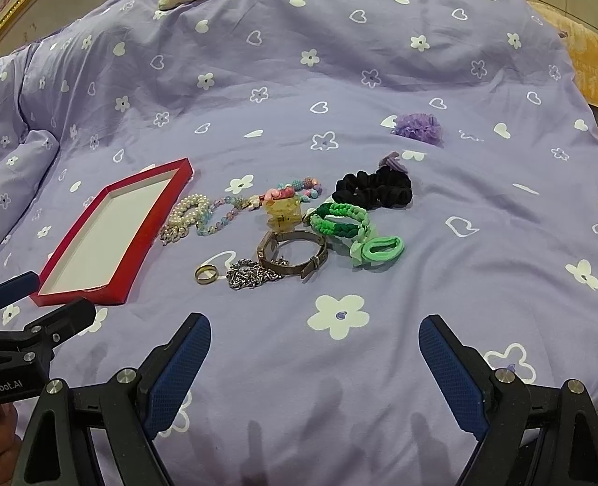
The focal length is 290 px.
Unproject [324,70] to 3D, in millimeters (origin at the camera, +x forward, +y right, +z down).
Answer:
(542, 52, -374)

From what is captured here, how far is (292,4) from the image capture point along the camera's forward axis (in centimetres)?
48.2

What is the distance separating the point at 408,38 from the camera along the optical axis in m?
0.459

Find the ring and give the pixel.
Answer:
(205, 273)

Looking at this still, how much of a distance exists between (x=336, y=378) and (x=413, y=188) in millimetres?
233

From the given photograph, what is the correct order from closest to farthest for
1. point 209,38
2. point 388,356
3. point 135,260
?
point 388,356
point 135,260
point 209,38

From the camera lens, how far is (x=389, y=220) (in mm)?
279

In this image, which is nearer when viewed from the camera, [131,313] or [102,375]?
[102,375]

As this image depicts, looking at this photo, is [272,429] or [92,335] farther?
[92,335]

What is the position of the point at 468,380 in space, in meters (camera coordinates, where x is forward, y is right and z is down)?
(0.067, 0.049, 0.041)

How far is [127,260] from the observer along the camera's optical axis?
27.6 cm

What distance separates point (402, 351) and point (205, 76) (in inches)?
26.31

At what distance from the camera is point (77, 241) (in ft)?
1.275

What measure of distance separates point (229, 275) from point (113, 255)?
208 millimetres

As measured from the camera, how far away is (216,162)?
1.492 feet

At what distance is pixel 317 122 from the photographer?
48.3 cm

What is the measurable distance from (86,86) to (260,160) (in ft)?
2.067

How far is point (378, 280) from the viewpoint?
22.1 cm
